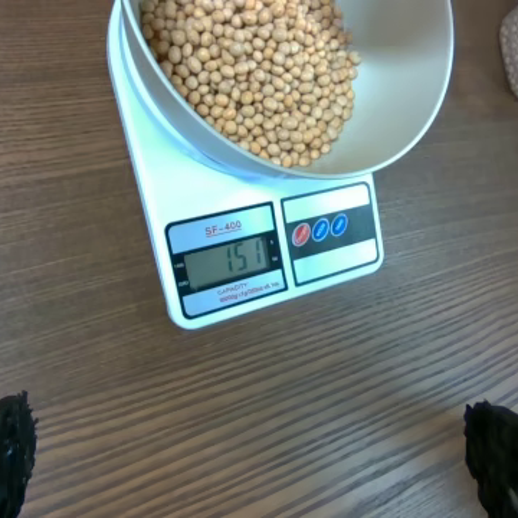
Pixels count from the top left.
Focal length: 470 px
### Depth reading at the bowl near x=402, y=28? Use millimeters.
256 mm

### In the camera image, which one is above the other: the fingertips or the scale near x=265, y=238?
the scale near x=265, y=238

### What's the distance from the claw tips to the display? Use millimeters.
179 mm

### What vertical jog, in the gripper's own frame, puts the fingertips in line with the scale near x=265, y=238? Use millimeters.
down by 39 mm

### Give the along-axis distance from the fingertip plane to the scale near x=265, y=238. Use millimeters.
187 mm

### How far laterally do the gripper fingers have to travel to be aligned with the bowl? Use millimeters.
right by 77 mm

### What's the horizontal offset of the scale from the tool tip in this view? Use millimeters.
right by 2 mm

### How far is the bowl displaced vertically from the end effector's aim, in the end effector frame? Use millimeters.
up by 75 mm

